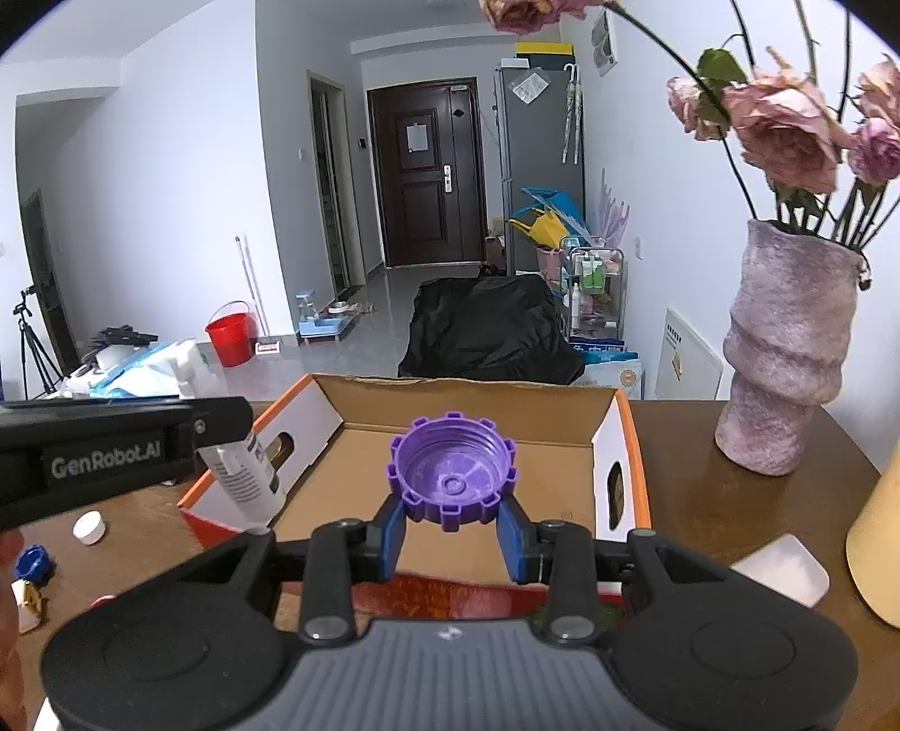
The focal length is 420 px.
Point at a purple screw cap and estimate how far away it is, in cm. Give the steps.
Location: (451, 470)
Opposite edges: (392, 457), (514, 487)
Apparent span = sqrt((514 - 392)^2 + (487 - 457)^2) = 126 px
Real span ≈ 4.7 cm
Distance = focal length * real span / apparent span = 420 * 4.7 / 126 = 15.7 cm
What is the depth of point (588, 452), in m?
0.41
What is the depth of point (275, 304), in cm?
266.6
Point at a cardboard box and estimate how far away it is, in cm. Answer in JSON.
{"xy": [576, 440], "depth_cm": 42.0}
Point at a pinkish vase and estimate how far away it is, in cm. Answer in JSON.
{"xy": [795, 305], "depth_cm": 25.8}
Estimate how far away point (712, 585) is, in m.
0.06
